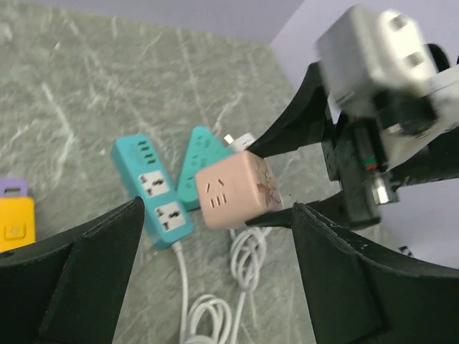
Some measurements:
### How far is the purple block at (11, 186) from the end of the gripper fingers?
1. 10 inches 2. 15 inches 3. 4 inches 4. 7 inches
1

